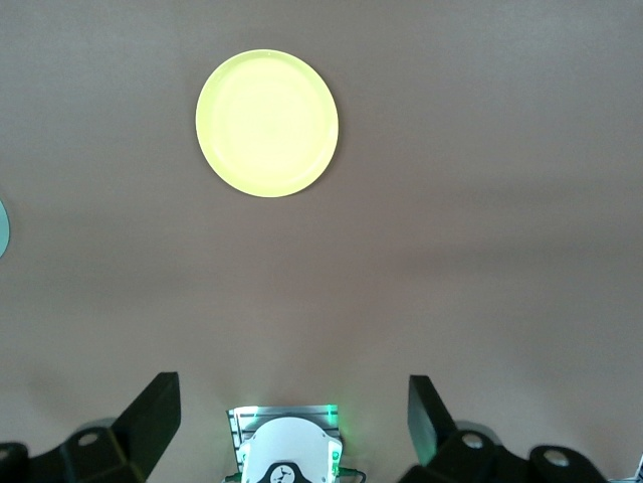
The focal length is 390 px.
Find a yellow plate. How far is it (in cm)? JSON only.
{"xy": [266, 111], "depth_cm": 51.1}
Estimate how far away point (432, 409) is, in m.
0.121
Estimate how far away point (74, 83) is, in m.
0.501
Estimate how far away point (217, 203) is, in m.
0.557
